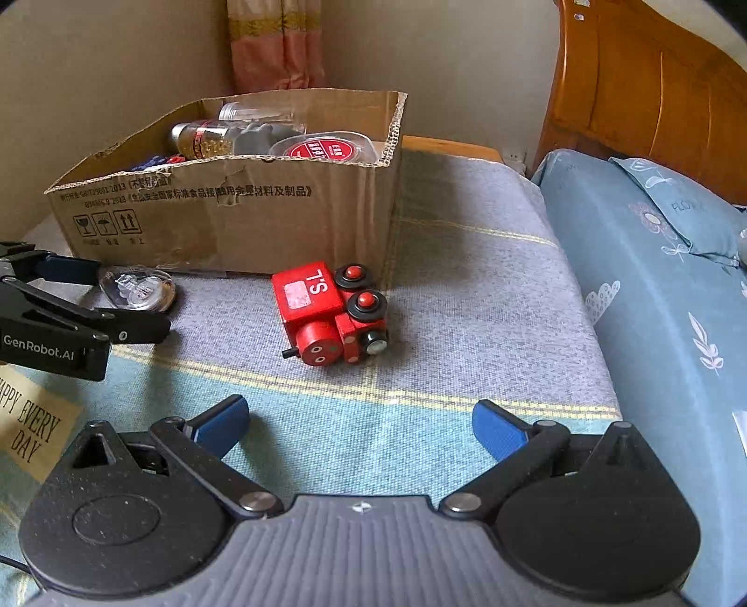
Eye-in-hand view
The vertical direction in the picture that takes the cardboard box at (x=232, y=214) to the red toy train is down.
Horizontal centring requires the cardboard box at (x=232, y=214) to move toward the right.
